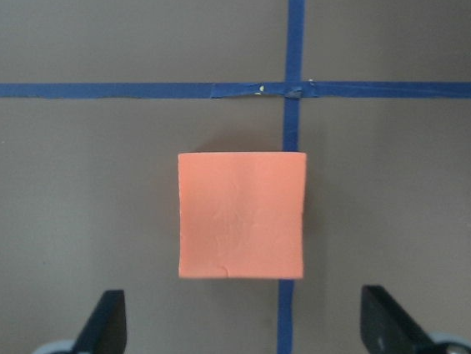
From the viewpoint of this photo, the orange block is 7 inches away.
